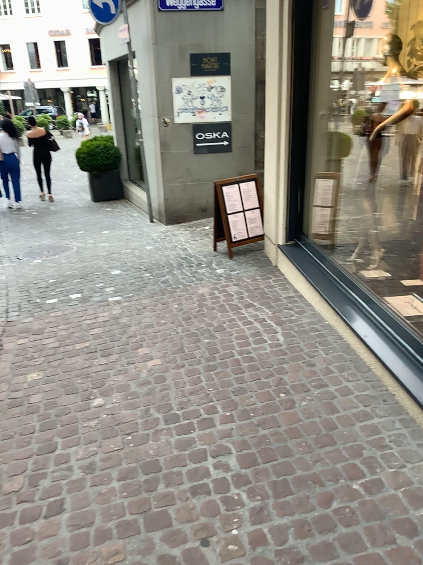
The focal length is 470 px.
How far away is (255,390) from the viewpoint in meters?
2.72

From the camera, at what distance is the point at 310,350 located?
3.10 meters

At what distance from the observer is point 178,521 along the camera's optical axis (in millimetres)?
1883

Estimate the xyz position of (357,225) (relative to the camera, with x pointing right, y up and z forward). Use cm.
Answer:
(140, 49, 448)

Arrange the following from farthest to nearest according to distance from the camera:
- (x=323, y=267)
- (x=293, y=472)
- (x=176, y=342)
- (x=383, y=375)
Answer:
(x=323, y=267) → (x=176, y=342) → (x=383, y=375) → (x=293, y=472)

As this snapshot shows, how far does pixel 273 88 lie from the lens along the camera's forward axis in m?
4.23

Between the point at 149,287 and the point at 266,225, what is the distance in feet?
4.44

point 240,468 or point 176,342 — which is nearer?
point 240,468

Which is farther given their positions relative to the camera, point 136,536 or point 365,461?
point 365,461

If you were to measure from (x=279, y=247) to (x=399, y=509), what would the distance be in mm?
3100

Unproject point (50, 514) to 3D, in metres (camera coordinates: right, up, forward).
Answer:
(-0.67, -1.00, 1.96)

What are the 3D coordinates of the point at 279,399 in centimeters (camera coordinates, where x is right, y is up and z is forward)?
(39, -69, 262)

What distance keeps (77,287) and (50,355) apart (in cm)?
143

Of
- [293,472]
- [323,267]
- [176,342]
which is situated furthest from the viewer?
[323,267]

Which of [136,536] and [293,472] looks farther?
[293,472]

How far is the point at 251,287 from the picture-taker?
4.38 m

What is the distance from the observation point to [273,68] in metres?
4.16

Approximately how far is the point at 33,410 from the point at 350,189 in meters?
3.28

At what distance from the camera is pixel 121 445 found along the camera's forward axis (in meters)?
2.34

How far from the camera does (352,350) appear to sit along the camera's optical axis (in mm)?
3053

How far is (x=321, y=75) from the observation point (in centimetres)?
409

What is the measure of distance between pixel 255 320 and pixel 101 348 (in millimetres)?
1186

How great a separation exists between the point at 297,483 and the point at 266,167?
3260mm
